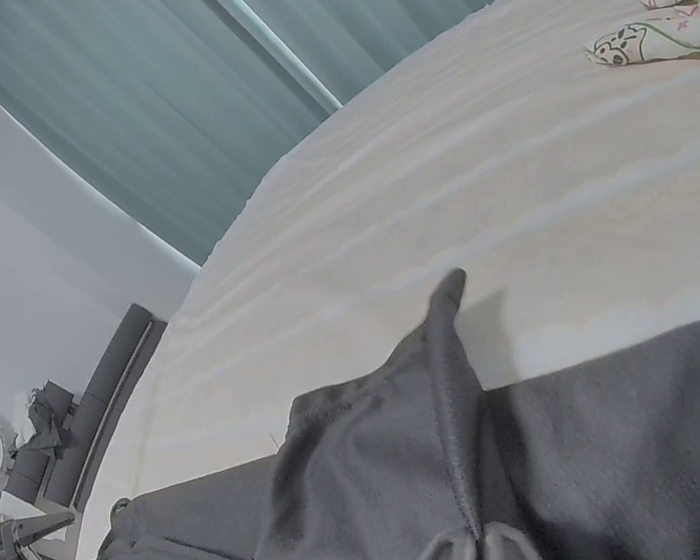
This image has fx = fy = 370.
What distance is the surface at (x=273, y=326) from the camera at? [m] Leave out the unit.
0.350

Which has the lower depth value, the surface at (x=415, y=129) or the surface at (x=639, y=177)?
surface at (x=639, y=177)

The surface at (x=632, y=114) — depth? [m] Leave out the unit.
0.162

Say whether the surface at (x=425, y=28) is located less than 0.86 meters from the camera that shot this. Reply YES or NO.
NO

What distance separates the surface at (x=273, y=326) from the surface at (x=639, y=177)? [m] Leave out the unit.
0.307

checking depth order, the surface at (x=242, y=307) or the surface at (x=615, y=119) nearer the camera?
surface at (x=615, y=119)

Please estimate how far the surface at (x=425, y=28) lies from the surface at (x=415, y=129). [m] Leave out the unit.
1.111

